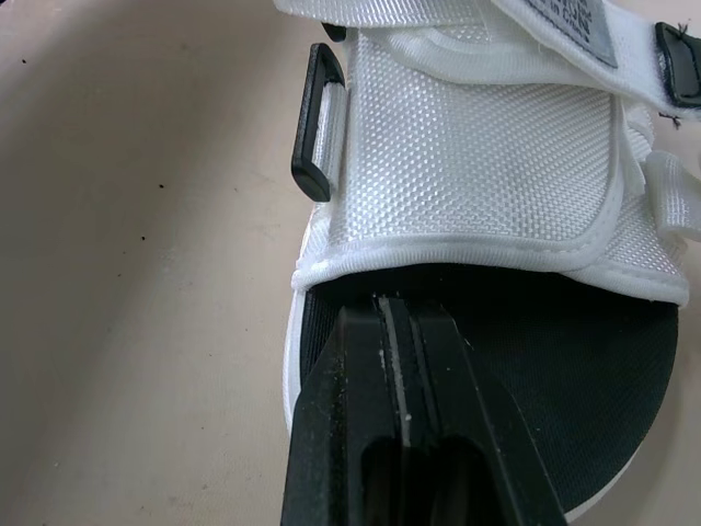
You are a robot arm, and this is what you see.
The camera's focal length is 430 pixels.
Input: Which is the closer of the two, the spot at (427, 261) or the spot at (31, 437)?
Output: spot at (427, 261)
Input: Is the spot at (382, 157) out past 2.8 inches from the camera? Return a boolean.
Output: True
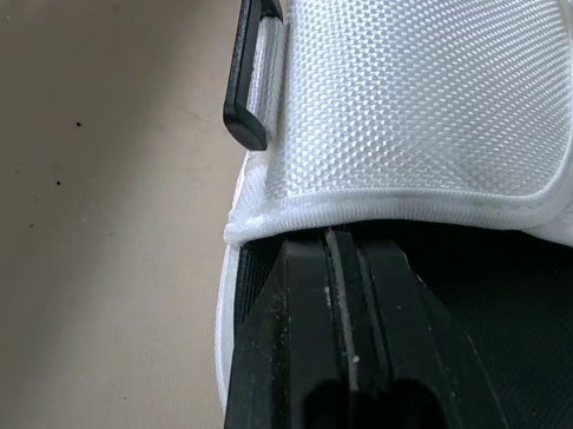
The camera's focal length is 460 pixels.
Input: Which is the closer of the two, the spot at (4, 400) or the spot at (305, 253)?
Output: spot at (305, 253)
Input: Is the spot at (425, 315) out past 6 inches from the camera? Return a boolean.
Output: False
